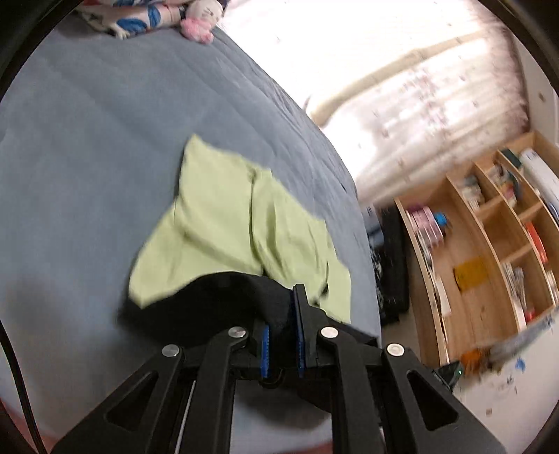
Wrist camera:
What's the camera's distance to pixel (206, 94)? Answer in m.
The estimated depth of pixel (206, 94) from the camera is 0.435 meters.
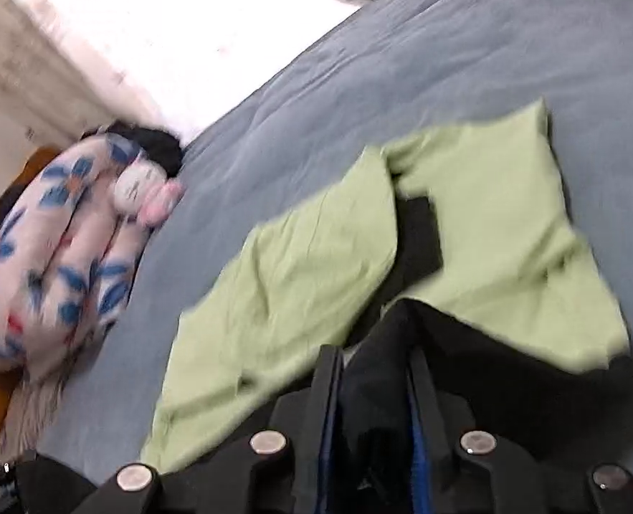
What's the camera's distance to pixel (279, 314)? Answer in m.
The estimated depth of pixel (279, 314) from the camera is 0.447 meters.
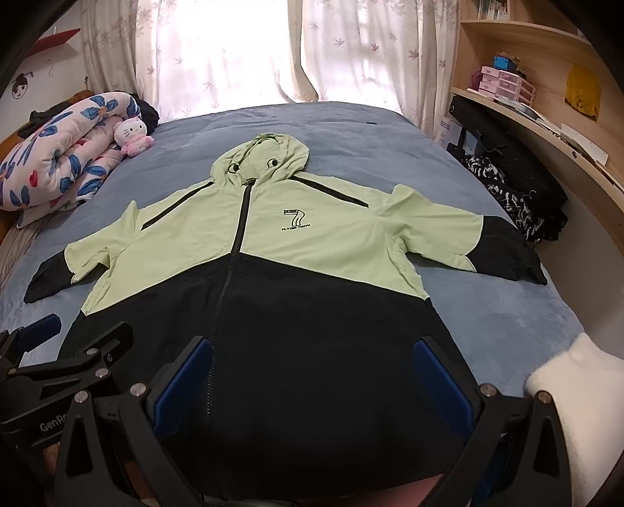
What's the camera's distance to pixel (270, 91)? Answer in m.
The estimated depth of pixel (270, 91) from the camera is 1.055 meters.
